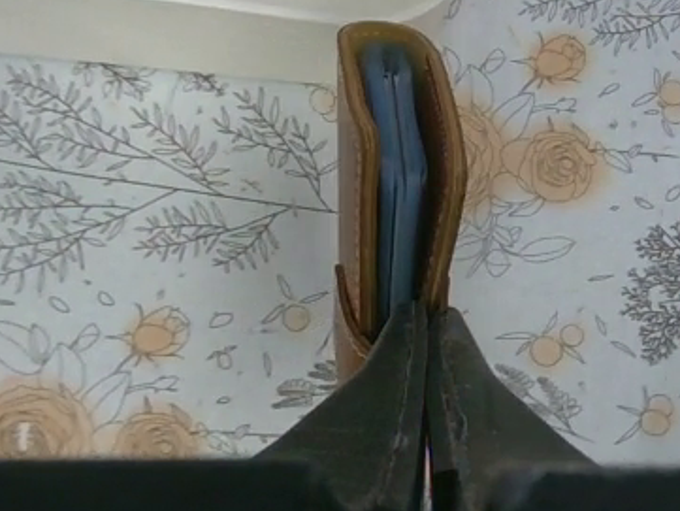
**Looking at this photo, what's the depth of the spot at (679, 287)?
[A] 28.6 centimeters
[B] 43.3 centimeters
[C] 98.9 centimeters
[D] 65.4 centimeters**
A

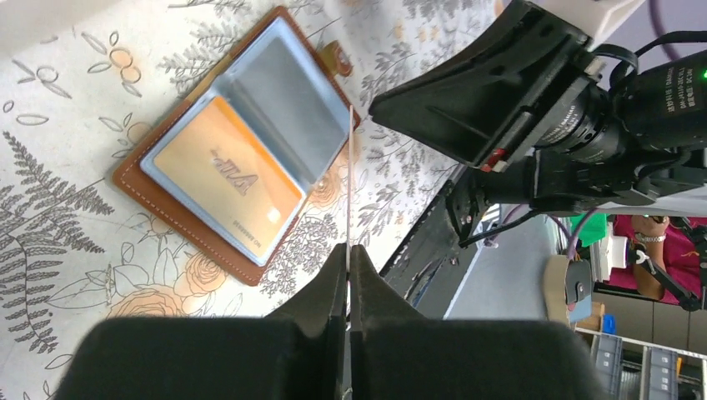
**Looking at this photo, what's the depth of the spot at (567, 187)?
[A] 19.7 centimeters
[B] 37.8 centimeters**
B

